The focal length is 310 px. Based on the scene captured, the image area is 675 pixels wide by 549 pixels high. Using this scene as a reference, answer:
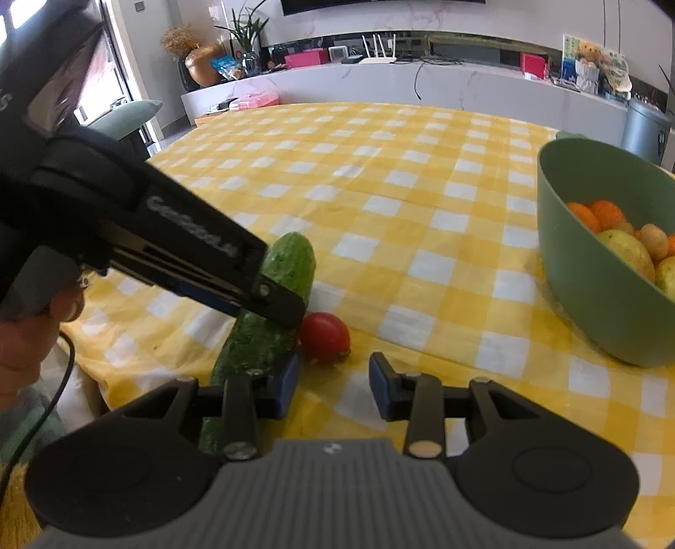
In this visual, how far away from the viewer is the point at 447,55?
1388 millimetres

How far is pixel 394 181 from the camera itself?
30.5cm

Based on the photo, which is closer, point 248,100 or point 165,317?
point 165,317

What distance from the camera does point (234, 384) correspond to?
86 millimetres

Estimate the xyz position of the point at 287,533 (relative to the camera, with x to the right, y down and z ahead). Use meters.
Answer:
(-0.007, 0.037, 0.036)

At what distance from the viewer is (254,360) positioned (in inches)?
5.80

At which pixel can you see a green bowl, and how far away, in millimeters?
[591,270], 117 millimeters

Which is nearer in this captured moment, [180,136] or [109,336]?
[109,336]

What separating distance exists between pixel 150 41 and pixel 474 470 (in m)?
3.00

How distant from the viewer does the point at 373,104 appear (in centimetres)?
49.9

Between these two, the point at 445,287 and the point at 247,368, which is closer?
the point at 247,368

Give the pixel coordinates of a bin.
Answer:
(645, 126)

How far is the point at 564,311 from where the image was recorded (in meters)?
0.17

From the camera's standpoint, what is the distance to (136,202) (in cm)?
7.2

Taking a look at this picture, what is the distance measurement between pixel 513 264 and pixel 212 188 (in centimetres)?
33.9

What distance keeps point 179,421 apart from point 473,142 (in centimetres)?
42.2

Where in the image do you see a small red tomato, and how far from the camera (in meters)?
(325,337), 0.165 meters

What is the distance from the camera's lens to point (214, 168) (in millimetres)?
410

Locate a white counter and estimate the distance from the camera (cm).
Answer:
[422,80], 133.5 cm

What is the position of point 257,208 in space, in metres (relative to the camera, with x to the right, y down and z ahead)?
(-0.077, -0.077, 0.308)

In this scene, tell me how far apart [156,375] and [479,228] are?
271 mm
